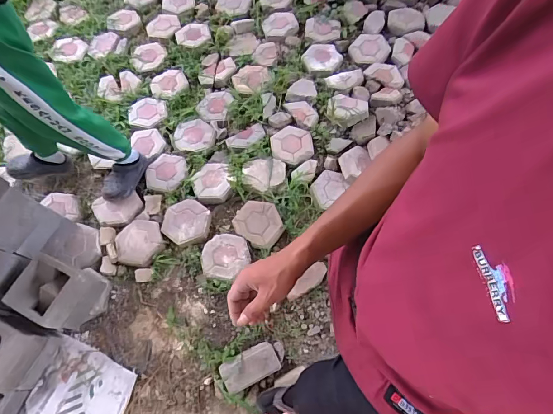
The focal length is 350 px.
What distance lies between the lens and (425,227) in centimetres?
28.4

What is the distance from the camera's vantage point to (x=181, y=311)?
54.86 inches

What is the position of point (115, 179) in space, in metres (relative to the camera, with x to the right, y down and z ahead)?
(-0.715, -0.123, 1.553)

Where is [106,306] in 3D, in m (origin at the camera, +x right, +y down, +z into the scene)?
(-0.694, 0.406, 1.432)

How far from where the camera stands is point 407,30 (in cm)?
207.2

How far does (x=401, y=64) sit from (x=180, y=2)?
136.6 cm

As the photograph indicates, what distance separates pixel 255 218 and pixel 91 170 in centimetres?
84.8

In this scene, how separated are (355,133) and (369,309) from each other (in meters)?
1.423

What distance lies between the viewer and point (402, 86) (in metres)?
1.848

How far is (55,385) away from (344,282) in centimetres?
135.1

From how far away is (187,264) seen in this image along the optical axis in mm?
1455

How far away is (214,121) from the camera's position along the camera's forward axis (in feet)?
5.794

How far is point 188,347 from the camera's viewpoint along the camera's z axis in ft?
4.450

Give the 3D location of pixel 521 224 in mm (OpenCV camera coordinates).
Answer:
(140, 10, 200)

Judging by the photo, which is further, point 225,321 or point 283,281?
point 225,321

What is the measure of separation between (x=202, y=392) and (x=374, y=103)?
60.67 inches

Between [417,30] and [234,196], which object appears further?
[417,30]

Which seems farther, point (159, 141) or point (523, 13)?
point (159, 141)

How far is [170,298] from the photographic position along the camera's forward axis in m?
1.427

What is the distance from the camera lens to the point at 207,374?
1302 mm

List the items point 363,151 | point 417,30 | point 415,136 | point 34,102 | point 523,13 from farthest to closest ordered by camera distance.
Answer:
point 417,30 > point 363,151 > point 34,102 > point 415,136 > point 523,13

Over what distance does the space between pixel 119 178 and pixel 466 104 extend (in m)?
1.559

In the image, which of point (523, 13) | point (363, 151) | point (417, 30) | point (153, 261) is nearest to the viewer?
point (523, 13)
